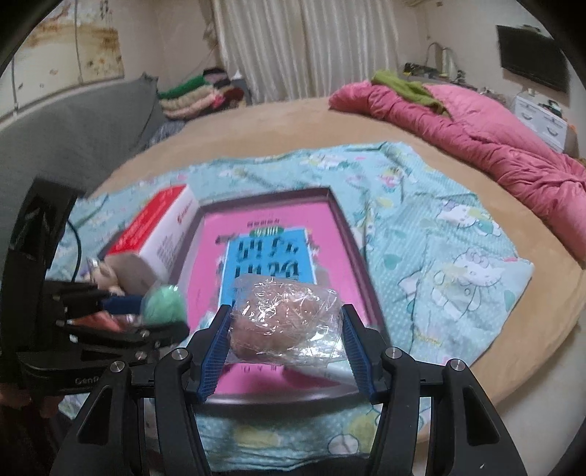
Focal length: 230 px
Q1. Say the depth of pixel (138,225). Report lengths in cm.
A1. 25.7 centimetres

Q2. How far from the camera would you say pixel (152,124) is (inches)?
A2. 49.6 inches

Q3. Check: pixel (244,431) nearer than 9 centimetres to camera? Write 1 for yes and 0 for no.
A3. 0

